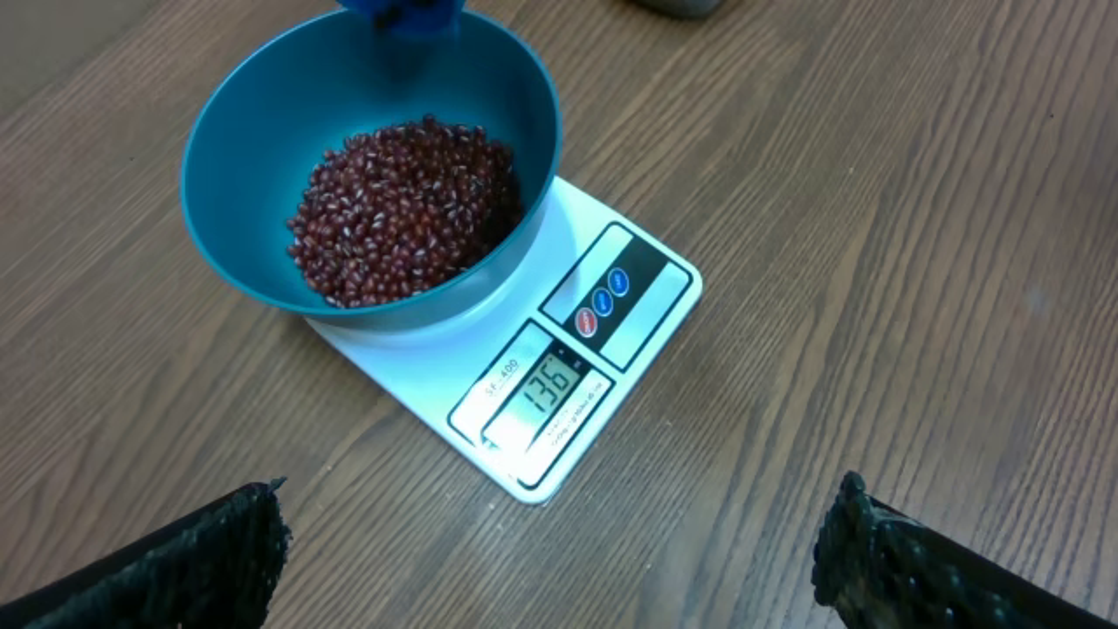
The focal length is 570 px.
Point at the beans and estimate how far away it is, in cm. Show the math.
Position in the image: (406, 208)
Edge pixels: (294, 240), (517, 180)
Size in pixels = sqrt((517 - 294)**2 + (240 - 180)**2) = 231 px
Real size ~ 11.8 cm
Distance = focal length * real size / size in pixels = 570 * 11.8 / 231 = 29.1 cm
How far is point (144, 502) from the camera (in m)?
0.288
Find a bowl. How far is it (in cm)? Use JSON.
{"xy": [236, 142], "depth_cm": 26.9}
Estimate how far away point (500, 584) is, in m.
0.263
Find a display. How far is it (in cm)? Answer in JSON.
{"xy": [551, 380], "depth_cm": 28.3}
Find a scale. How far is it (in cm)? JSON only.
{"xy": [437, 378], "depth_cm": 28.3}
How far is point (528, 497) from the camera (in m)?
0.265
